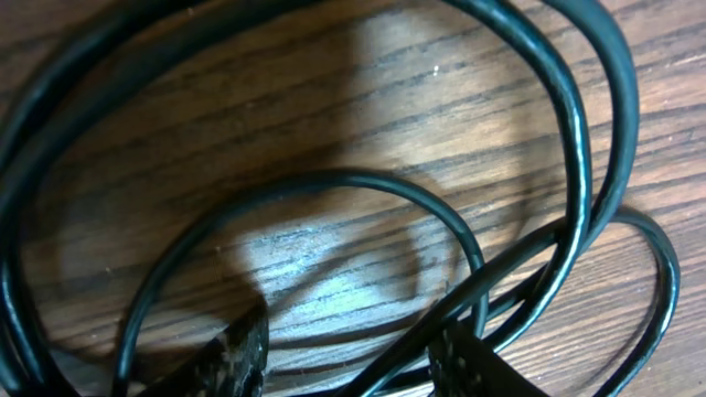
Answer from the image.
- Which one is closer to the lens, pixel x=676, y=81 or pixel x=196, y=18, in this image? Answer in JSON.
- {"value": "pixel x=196, y=18"}
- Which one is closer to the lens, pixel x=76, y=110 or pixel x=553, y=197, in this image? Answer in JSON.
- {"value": "pixel x=76, y=110"}
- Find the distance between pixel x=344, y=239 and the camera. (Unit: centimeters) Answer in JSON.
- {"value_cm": 8.9}
